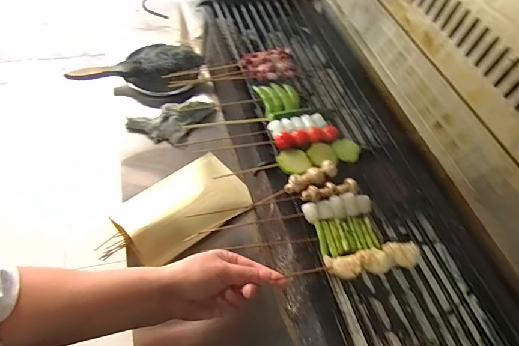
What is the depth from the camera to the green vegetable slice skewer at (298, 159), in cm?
52.6
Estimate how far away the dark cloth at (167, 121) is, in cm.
74.9
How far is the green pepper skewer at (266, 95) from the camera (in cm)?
58.9
